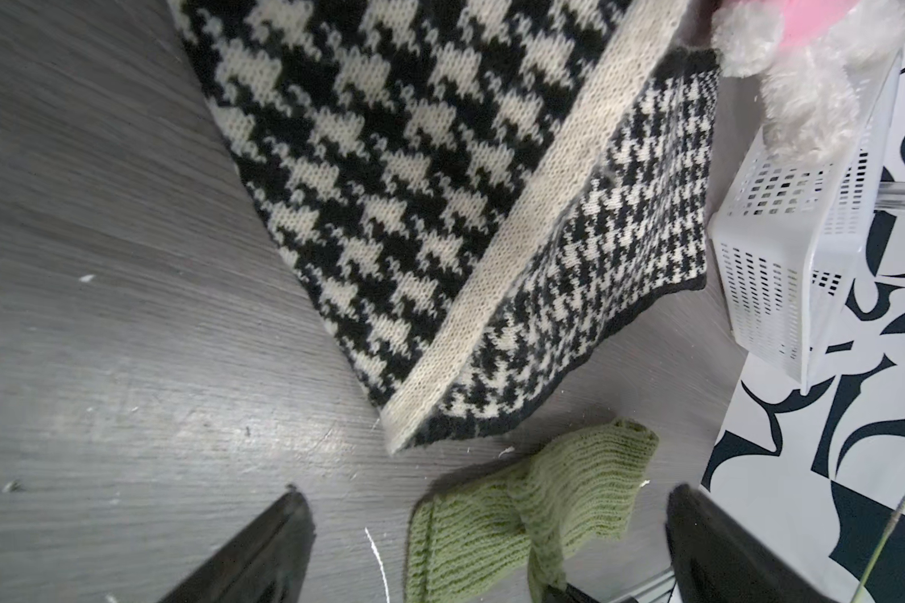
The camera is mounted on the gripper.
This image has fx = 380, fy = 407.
The move that takes the tool tip to the houndstooth cloth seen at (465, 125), in its own frame, is 6 mm to the left, 79 mm up and 81 mm forward.
